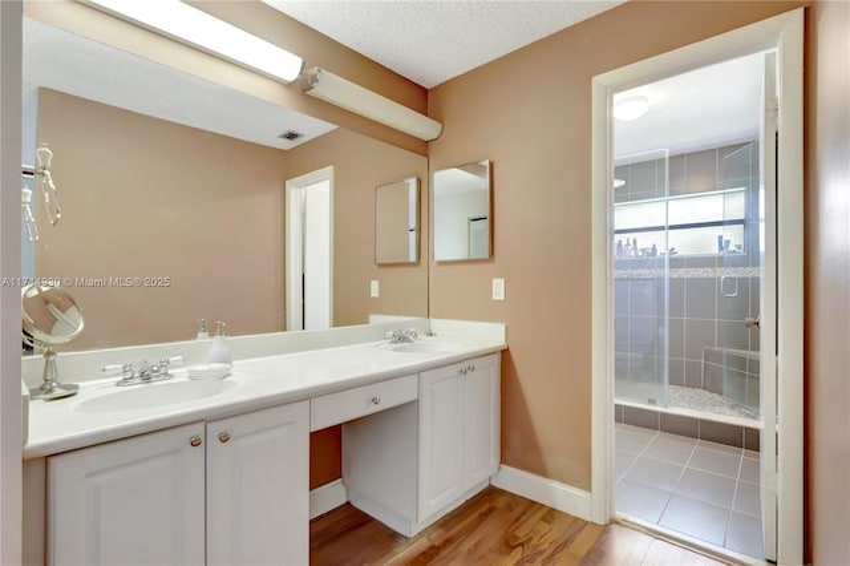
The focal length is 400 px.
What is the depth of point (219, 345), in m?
1.529
